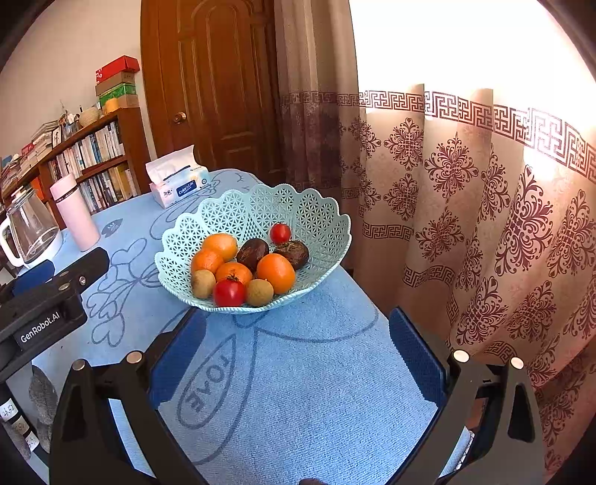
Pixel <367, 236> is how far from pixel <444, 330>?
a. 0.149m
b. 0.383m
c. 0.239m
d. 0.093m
b
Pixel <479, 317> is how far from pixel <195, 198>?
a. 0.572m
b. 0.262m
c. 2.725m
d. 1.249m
a
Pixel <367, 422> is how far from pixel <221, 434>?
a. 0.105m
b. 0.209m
a
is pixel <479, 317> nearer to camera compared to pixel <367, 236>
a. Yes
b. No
a
